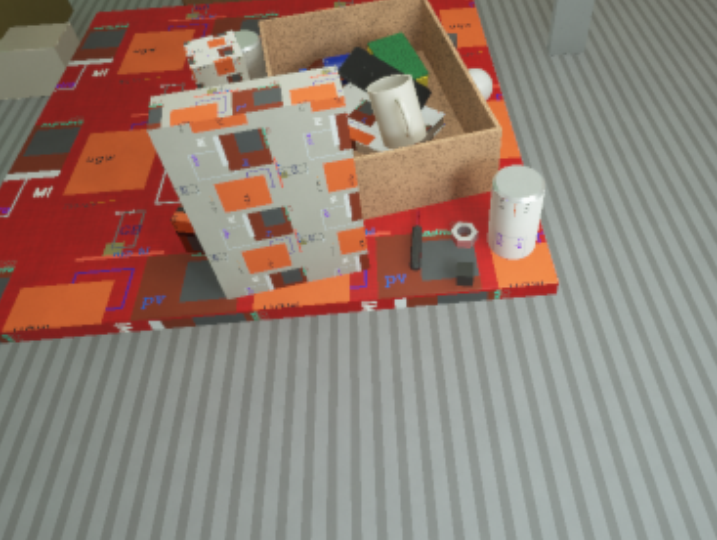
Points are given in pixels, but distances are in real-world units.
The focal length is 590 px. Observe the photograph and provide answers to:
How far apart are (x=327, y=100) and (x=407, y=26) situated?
0.571 m

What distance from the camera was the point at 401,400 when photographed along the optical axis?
4.847 feet

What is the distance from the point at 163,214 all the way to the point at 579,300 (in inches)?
44.06

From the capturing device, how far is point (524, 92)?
2.118 meters

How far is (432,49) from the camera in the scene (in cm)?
102.9

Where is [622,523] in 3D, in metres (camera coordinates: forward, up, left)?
(1.262, -0.523, -0.549)

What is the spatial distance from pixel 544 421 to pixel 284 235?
93.8 cm

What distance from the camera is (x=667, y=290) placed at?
156.3cm

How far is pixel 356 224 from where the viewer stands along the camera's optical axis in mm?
738

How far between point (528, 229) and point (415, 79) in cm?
36.5

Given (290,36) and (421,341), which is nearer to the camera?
(290,36)

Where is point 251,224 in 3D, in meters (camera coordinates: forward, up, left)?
(0.706, 0.055, 0.125)

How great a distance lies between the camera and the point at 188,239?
2.766 ft

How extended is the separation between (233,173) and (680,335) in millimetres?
1306

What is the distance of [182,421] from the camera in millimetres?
1515

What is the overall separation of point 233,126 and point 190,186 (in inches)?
3.70

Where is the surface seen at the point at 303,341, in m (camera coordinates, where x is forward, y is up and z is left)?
(1.604, -0.182, 0.141)

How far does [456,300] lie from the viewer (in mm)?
798

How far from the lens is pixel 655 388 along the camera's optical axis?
1.414 metres
